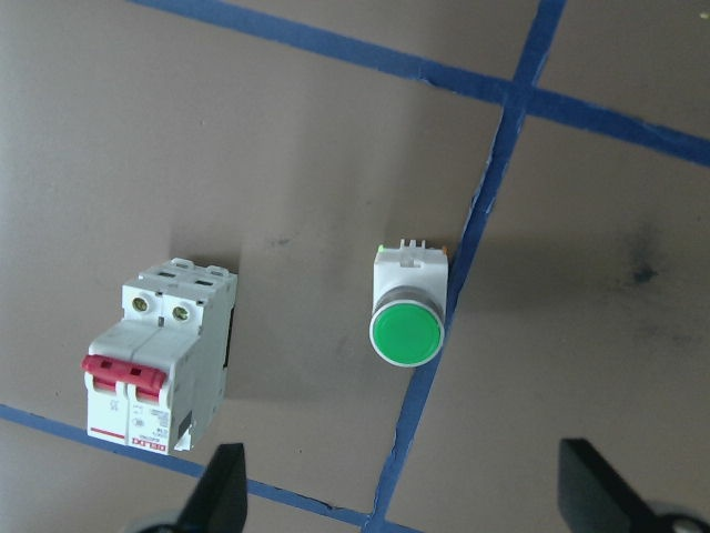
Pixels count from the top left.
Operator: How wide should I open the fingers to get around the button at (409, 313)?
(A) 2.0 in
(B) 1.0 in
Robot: (B)
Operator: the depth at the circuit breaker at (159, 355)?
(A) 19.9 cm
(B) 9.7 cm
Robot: (A)
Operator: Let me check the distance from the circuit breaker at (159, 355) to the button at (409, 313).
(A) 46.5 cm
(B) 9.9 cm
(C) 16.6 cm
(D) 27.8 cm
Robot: (B)
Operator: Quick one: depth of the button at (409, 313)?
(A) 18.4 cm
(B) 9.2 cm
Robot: (A)
